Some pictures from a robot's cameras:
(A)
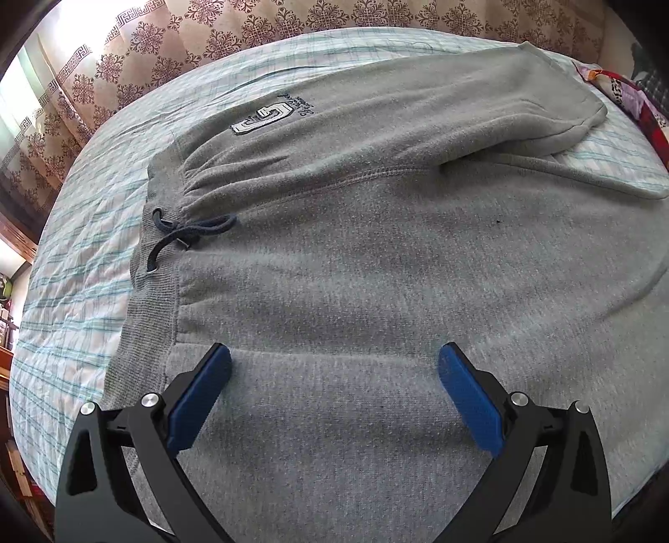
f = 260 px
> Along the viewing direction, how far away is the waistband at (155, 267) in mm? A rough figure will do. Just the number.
144
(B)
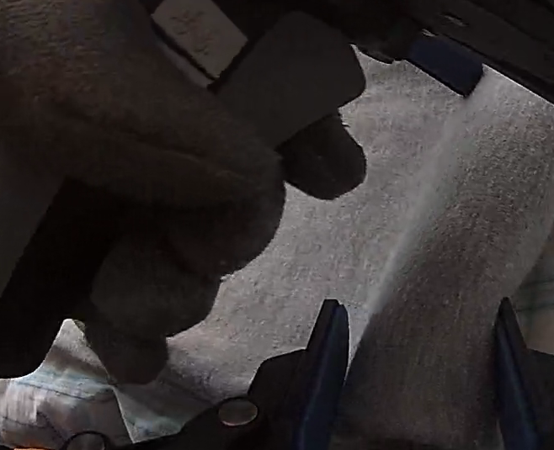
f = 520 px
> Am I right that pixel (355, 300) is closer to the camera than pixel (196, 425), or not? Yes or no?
no
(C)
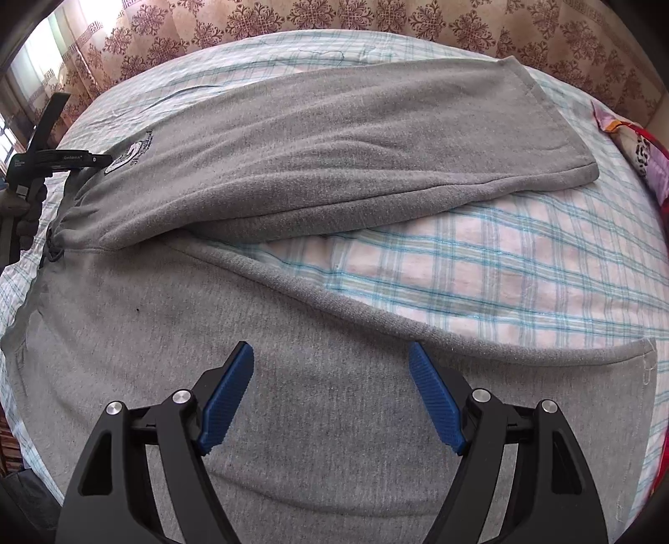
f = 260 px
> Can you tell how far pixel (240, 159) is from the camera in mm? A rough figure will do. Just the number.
194
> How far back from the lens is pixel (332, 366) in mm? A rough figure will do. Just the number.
128
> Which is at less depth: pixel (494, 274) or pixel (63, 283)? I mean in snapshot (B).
pixel (63, 283)
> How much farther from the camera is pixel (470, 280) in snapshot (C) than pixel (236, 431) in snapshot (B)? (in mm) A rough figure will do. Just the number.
59
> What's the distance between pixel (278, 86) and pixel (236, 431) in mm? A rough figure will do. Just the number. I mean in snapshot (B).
62
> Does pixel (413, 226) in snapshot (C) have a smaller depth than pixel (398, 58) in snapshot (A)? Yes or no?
yes
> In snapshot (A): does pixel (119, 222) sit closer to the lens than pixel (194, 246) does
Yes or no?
no
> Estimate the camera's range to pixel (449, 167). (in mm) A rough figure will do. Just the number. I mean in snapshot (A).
158
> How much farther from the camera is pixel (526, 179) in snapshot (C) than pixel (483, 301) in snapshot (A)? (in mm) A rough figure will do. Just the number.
35
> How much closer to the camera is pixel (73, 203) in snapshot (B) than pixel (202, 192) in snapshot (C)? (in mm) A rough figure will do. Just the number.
57
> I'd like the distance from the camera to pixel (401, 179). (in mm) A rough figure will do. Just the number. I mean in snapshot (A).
148
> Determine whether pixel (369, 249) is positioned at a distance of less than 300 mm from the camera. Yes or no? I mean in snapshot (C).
yes
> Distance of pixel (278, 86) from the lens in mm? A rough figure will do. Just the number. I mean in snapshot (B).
95
